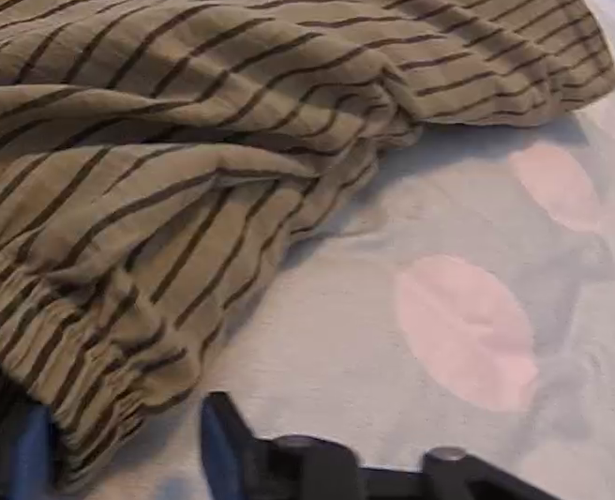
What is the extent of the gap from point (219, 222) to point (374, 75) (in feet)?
0.263

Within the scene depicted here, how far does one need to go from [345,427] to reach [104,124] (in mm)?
112

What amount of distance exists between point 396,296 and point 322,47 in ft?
0.295

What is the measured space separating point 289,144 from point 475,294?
0.104 metres

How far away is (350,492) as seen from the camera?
0.272 feet

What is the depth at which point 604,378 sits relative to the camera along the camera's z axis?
0.278 meters

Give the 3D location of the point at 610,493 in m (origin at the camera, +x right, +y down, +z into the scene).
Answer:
(0.120, 0.090, 0.240)

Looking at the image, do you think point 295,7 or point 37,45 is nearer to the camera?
point 37,45

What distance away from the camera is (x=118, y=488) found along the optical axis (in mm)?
165

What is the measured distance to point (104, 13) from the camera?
0.192 metres

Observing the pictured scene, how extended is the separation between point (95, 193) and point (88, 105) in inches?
1.07

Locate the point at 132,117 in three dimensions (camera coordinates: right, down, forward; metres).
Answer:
(-0.047, -0.036, 0.185)

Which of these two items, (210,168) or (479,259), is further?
(479,259)

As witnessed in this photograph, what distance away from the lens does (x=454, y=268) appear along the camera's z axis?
273mm

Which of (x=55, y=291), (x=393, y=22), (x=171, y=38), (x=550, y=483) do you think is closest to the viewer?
(x=55, y=291)

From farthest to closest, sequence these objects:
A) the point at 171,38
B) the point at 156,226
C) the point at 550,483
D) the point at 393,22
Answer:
the point at 393,22 → the point at 550,483 → the point at 171,38 → the point at 156,226

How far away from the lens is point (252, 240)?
197mm

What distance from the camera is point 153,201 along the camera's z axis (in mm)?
172

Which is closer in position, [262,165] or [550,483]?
[262,165]

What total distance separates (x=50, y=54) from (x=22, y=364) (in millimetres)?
93

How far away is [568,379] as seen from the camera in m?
0.267

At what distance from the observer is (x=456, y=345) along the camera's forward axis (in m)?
0.249

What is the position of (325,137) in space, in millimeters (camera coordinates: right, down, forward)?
(6, -35, 219)
